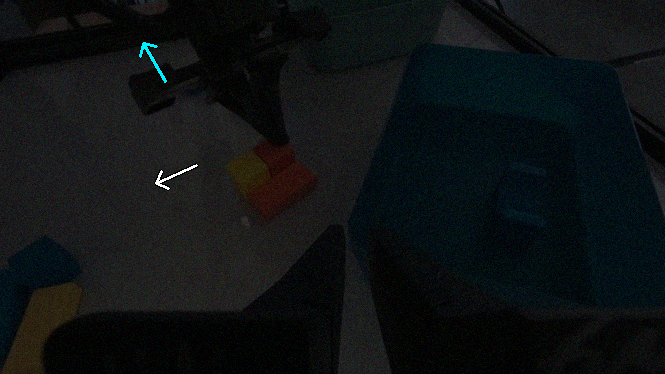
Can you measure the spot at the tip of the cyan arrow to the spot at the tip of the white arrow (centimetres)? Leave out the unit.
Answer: 31.5
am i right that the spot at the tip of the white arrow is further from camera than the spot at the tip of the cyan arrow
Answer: No.
